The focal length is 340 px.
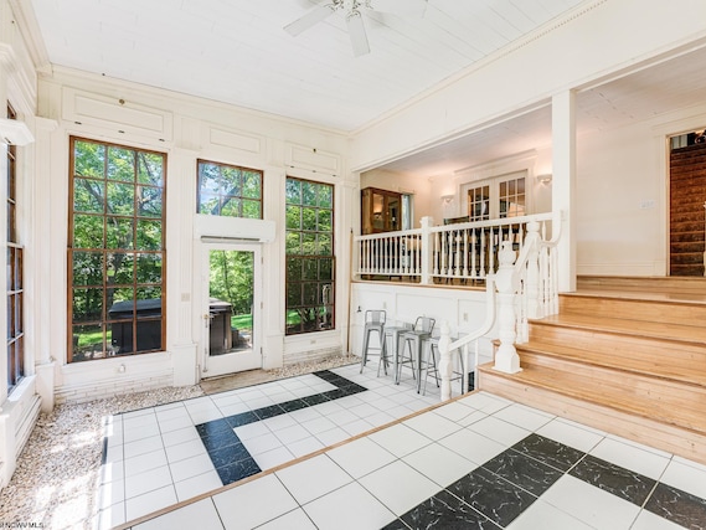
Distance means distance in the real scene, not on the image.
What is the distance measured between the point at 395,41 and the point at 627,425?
392 cm

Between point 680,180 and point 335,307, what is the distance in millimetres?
6829

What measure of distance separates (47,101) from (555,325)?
6.03 metres

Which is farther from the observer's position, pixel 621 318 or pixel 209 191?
pixel 209 191

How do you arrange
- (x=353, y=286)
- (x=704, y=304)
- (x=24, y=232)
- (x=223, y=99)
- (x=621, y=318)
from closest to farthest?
(x=704, y=304) < (x=621, y=318) < (x=24, y=232) < (x=223, y=99) < (x=353, y=286)

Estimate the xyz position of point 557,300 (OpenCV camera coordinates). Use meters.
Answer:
(2.12, 0.37, 3.49)

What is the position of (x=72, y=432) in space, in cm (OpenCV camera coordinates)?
(-277, 166, 344)

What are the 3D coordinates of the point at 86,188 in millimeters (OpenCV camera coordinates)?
(-3343, -966, 4365)

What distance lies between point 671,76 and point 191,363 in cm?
685

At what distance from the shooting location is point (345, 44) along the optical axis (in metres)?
3.71

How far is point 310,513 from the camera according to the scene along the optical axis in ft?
4.84

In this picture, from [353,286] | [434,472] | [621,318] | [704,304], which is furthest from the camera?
[353,286]

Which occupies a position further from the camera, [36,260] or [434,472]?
[36,260]

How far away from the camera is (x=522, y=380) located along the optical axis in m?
2.60

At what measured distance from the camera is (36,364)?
392cm

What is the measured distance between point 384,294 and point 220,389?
2.80 metres

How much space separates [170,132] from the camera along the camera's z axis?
189 inches

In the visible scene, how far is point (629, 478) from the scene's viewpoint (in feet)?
5.52

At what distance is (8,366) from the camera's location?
3304 mm

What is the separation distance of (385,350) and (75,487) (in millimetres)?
3591

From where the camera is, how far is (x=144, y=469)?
2788 mm

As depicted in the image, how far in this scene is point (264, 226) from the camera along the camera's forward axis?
17.5 ft

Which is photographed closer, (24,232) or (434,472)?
(434,472)
